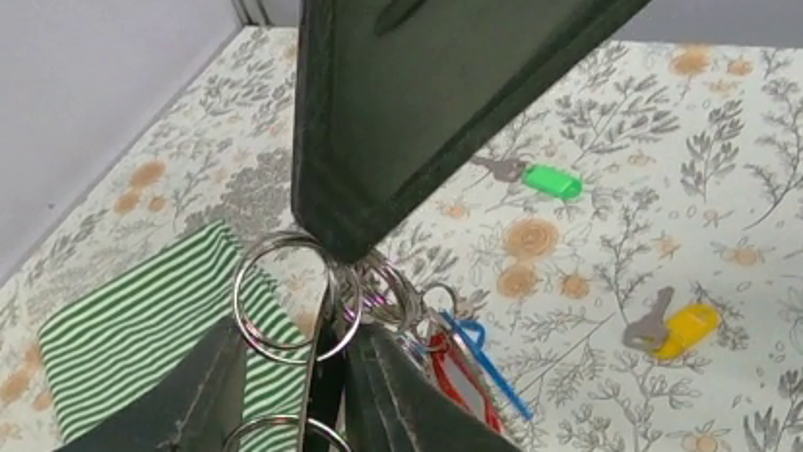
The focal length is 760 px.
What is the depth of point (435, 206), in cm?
60.7
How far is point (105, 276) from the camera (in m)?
0.688
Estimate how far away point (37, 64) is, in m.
0.750
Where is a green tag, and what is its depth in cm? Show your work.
Location: (549, 181)
Edge pixels: (524, 171), (581, 192)
Size in the image = sqrt((581 - 524)**2 + (192 - 171)**2) = 61 px
True size ~ 4.7 cm
Depth = focal length * true size / size in the image = 760 * 4.7 / 61 = 58.6 cm
